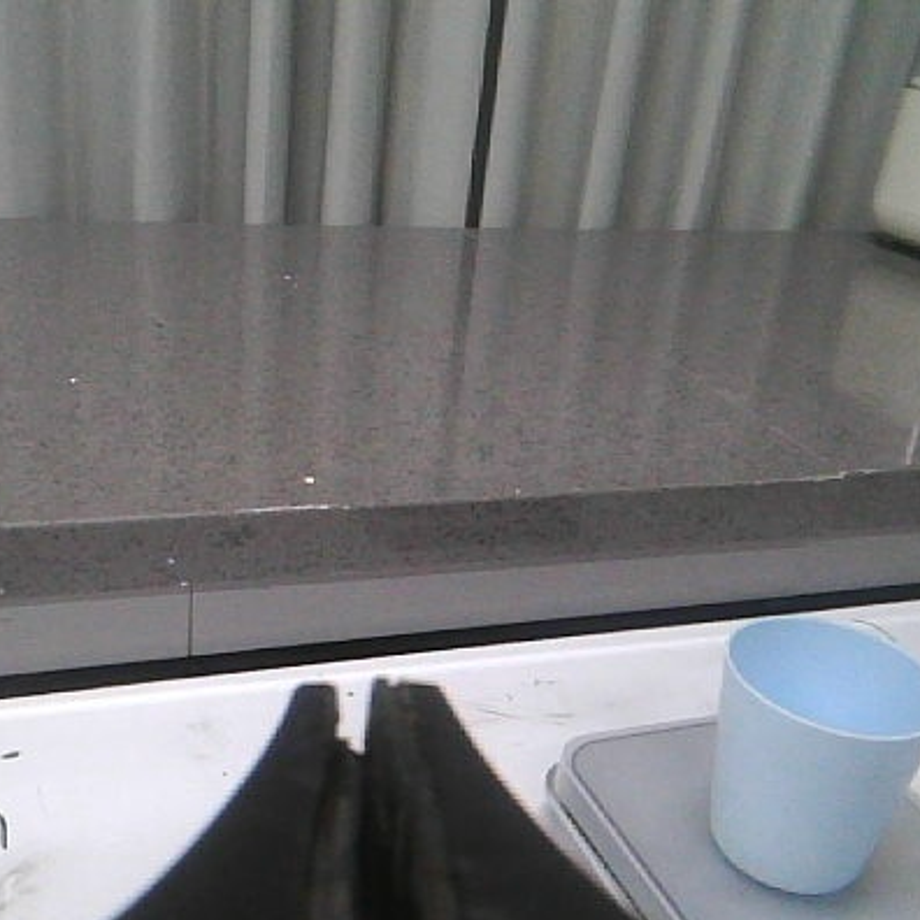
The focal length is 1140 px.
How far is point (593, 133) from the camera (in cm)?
122.6
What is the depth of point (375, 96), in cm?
115.6
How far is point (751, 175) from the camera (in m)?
1.33
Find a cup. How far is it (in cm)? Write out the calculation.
Position in the image: (828, 674)
Opposite edges: (802, 893), (844, 623)
Span in the image = sqrt((844 - 802)^2 + (893 - 623)^2) = 273 px
True span ≈ 10.3 cm
Distance = focal length * true span / span in the image = 1140 * 10.3 / 273 = 43.0 cm
